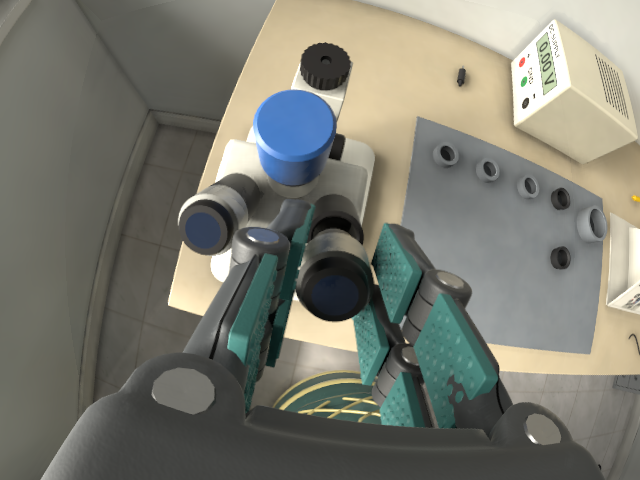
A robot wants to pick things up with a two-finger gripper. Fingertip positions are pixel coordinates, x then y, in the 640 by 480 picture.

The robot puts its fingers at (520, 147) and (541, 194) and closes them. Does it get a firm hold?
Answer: No

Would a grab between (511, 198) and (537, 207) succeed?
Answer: No

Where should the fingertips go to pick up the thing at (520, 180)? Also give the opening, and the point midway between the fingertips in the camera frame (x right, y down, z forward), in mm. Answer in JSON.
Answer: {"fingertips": [[518, 170], [533, 205]], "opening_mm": 62, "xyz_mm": [337, -86, 452]}

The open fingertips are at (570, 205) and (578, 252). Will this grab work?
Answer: No

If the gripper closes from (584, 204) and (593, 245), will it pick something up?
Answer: Yes

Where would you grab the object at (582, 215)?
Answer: [[583, 202], [593, 248]]

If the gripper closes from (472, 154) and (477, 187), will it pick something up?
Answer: No

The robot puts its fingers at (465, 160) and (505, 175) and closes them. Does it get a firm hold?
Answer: Yes

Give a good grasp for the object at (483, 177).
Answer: [[475, 154], [495, 187]]

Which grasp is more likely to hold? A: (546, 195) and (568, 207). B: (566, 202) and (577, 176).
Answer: A

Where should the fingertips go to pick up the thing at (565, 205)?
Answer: [[552, 184], [563, 216]]

